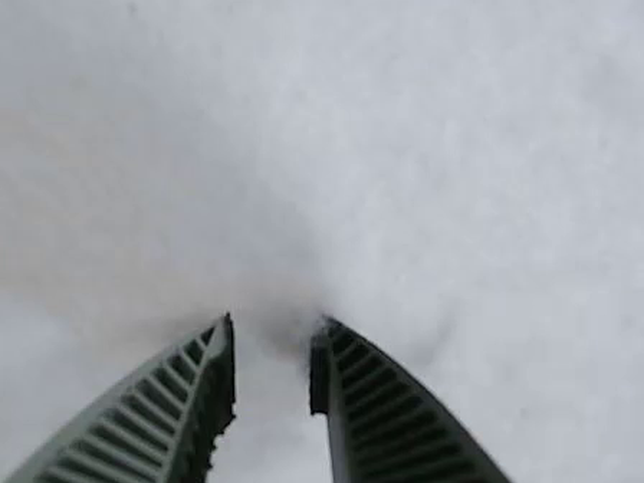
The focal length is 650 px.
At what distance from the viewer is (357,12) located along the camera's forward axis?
0.355ft

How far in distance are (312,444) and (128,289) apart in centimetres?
4.9

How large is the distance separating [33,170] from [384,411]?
0.073 meters

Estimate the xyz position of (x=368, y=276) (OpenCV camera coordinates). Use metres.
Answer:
(0.009, 0.007, 0.123)

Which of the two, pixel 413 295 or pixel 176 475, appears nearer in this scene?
pixel 176 475

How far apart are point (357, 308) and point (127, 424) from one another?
0.158 feet

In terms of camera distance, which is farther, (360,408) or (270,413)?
(270,413)

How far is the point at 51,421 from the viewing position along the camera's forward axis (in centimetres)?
13.0

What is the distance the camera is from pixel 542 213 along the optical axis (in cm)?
12.1

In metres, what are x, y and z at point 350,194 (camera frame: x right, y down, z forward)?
(0.005, -0.008, 0.118)

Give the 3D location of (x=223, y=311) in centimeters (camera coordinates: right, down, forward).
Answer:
(-1.9, 1.3, 12.4)

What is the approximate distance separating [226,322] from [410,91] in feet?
0.175

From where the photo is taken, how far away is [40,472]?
0.086 metres

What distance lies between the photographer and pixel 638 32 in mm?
112

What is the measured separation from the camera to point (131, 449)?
0.092 meters

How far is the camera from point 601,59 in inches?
4.45

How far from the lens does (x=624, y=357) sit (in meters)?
0.131

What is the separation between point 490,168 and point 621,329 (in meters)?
0.042

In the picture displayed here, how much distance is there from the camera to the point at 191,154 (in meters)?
0.114

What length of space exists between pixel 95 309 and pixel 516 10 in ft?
0.303

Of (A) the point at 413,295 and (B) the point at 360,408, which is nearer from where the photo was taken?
(B) the point at 360,408
